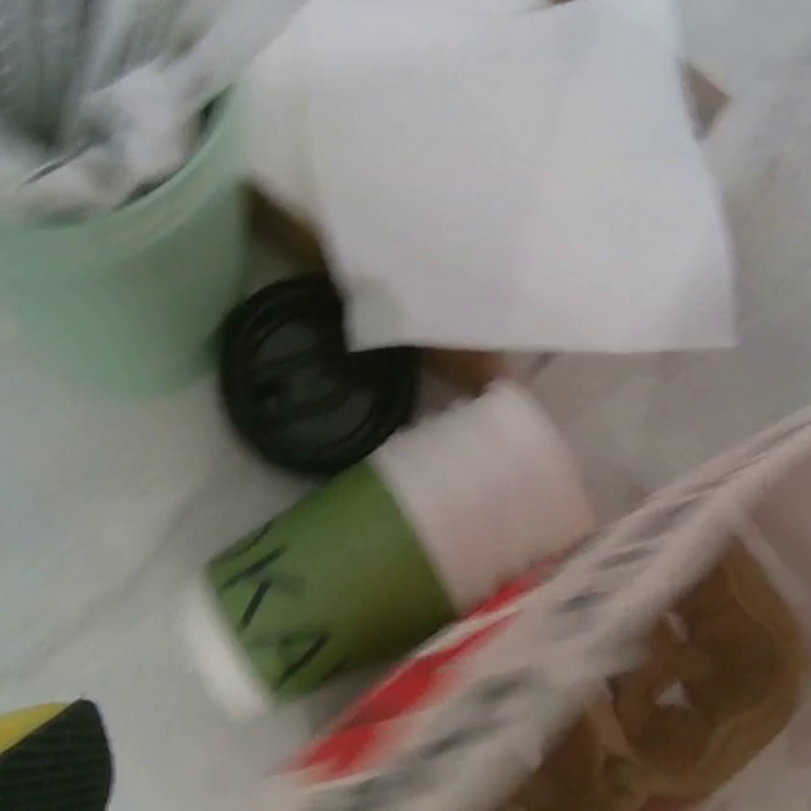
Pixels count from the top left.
After turning the picture upside down, would the black lid @ (312, 406) end up nearer the bottom edge than the brown cardboard cup carrier @ (681, 722)? yes
Would an arrow drawn from the gripper pointing away from the black lid @ (312, 406) aim to the left or right? right
After turning the picture upside down, would the brown cardboard cup carrier @ (681, 722) end up nearer the bottom edge than the pale green cup @ (117, 297)? no
After a horizontal mirror of the image, is the black lid @ (312, 406) found to the left or right of the pale green cup @ (117, 297)? left
To put the brown cardboard cup carrier @ (681, 722) at the image centre by turning the camera, should the camera turn right or left? right
Suppose a toss meant for the brown cardboard cup carrier @ (681, 722) hit the pale green cup @ (117, 297) instead. Did it go wide to the left or right of the target, as seen by the camera? left
